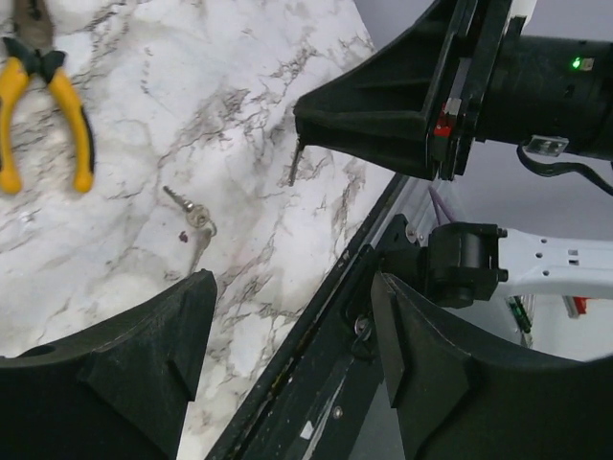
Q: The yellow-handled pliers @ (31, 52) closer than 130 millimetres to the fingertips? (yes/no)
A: no
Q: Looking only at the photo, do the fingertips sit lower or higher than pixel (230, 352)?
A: higher
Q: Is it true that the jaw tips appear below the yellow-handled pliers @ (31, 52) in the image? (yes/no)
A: yes
